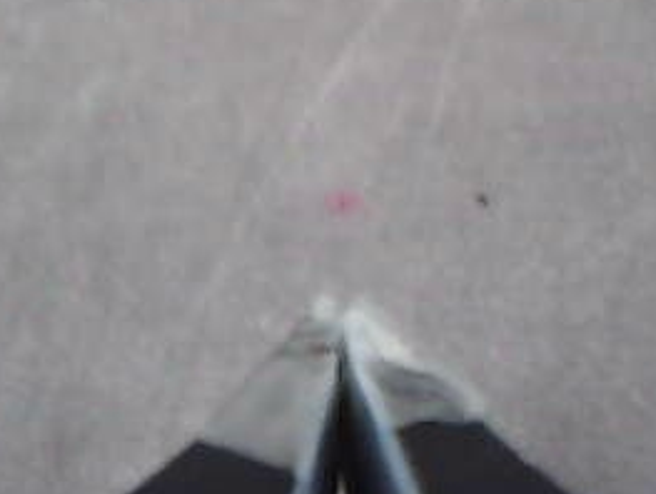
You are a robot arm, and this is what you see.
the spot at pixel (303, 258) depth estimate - 28.9 centimetres.
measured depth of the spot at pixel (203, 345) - 27.3 centimetres.
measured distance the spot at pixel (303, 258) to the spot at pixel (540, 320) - 6.2 centimetres.
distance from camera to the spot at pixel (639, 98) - 32.0 centimetres.
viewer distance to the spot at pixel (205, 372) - 26.6 centimetres.
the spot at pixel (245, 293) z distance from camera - 28.2 centimetres.
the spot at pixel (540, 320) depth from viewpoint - 26.7 centimetres.
